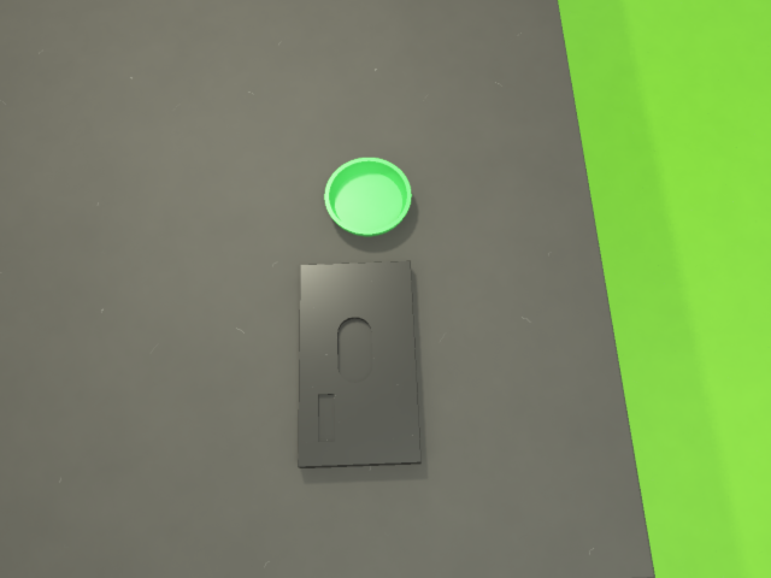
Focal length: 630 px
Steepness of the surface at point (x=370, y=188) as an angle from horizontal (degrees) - 0°
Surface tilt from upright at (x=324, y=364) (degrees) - 90°
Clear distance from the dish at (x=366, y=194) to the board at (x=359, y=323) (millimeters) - 26 mm
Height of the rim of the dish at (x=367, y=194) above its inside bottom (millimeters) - 14 mm
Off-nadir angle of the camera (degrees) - 20°
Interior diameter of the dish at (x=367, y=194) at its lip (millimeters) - 72 mm
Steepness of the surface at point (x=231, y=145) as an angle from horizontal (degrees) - 0°
